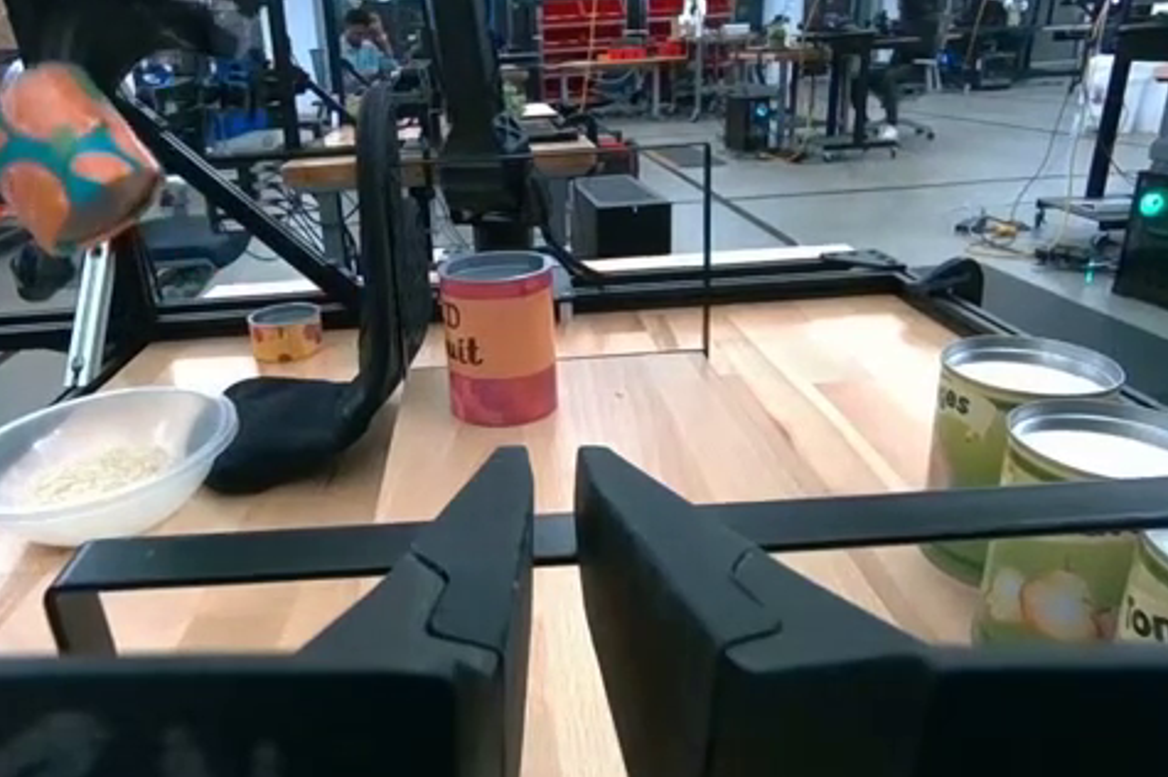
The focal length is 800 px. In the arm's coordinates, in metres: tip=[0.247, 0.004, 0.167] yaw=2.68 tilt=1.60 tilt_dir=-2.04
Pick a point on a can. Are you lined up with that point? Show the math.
Can: pixel (55, 148)
Spot straight below the gripper: below the image
Offset right in the image ≈ -0.211 m
Offset up in the image ≈ 0.285 m
Image right, in the arm's axes = (cos(yaw), sin(yaw)) = (cos(2.68), sin(2.68)) = (-0.895, 0.445)
Image up, in the arm's axes = (-sin(yaw), cos(yaw)) = (-0.445, -0.895)
Move = offset right × image right + offset up × image up = -0.211 × (-0.895, 0.445) + 0.285 × (-0.445, -0.895) = (0.062, -0.349) m
Target = tip + move = (0.247, 0.004) + (0.062, -0.349) = (0.309, -0.345) m
Length of the move = √(0.062² + (-0.349)²) = 0.354 m
Lined up (within 0.02 m)? 0.354 ≥ 0.02, so no
